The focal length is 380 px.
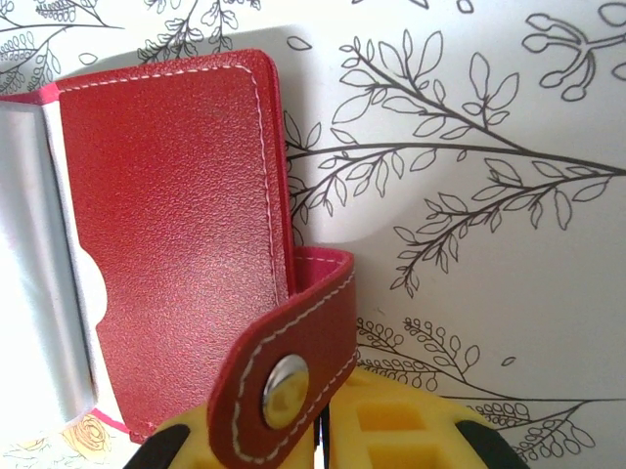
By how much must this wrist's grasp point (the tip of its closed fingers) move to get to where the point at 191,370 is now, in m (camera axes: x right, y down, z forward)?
(-0.032, -0.001, 0.002)

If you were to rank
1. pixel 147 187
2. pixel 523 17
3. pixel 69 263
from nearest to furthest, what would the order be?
pixel 523 17
pixel 147 187
pixel 69 263

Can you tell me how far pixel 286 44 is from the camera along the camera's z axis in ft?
0.26

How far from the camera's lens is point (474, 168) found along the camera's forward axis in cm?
7.2

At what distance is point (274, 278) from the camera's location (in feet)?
0.27

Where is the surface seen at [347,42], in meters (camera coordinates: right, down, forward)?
(0.006, -0.038, 0.075)

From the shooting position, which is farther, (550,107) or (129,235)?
(129,235)

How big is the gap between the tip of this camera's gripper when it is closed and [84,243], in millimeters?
70

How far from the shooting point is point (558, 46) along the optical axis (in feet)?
0.21

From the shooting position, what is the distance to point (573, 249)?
68 millimetres

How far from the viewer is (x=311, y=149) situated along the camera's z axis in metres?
0.08

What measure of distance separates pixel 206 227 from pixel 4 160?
5.7cm

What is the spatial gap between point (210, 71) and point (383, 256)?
0.169 ft

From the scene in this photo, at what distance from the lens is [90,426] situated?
13.4 centimetres

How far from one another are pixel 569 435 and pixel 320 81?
87 mm

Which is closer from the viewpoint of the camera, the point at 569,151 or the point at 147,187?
the point at 569,151

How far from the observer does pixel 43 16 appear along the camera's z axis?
103 millimetres

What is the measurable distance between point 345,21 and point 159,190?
53mm

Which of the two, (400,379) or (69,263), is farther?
(69,263)

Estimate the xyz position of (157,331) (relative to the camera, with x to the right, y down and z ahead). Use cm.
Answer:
(-4.0, 2.5, 9.6)

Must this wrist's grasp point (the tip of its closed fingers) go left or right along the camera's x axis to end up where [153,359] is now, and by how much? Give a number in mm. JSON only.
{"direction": "left", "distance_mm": 44}

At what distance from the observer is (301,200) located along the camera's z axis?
86 mm

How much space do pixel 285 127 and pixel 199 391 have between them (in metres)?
0.07

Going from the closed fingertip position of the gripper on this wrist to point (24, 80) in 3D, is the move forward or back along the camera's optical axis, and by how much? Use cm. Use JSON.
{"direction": "forward", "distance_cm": 1.8}

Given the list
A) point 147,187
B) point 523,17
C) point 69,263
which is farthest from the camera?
point 69,263

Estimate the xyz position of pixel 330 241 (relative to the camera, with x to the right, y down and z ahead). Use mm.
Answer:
(3, 2, 86)

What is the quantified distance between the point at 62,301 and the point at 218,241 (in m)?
0.06
